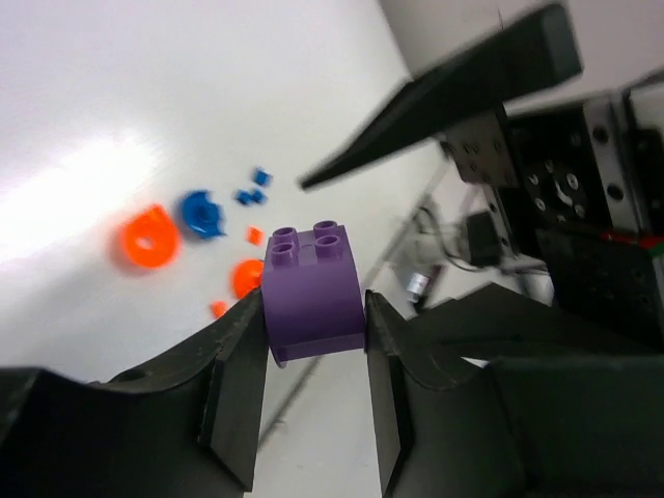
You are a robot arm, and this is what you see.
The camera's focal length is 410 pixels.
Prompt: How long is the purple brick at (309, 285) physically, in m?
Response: My estimate is 0.048 m.

